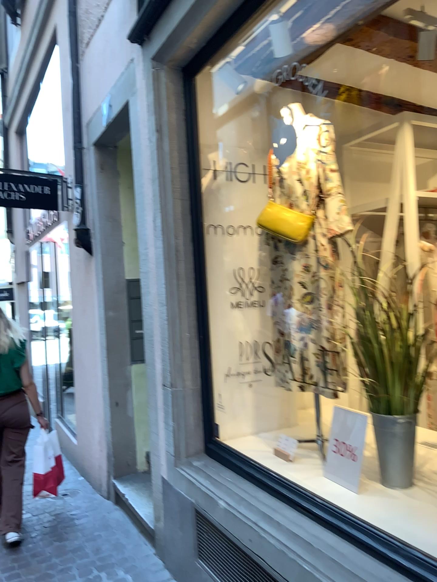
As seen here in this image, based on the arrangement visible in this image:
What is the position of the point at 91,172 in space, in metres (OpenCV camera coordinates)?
(-0.98, -0.89, 3.72)

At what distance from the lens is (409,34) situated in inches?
103

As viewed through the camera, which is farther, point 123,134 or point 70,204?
point 70,204

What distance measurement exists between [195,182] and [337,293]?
0.96m

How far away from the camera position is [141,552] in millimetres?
2938

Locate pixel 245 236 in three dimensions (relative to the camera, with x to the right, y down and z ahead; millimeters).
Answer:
(147, -295, 2711)

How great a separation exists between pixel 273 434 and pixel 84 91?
9.89 feet

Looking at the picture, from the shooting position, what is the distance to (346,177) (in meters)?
3.44

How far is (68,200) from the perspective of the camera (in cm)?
455

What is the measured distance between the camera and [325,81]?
314 cm

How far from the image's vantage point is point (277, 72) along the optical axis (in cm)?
236

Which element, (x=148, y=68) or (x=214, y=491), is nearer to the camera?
(x=214, y=491)

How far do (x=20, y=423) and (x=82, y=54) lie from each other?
2875mm

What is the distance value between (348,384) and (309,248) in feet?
2.21

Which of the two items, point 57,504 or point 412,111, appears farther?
point 57,504

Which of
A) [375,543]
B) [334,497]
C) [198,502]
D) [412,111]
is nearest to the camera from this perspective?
[375,543]

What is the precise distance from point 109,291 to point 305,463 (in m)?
2.14

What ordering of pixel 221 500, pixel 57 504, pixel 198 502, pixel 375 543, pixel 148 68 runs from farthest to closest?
1. pixel 57 504
2. pixel 148 68
3. pixel 198 502
4. pixel 221 500
5. pixel 375 543

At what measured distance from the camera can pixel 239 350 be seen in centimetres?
270

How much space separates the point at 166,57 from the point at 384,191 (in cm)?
193

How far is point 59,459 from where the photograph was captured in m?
3.62

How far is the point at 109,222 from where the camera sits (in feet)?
12.1

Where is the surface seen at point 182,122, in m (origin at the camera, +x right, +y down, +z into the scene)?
(-0.19, -0.86, 2.52)
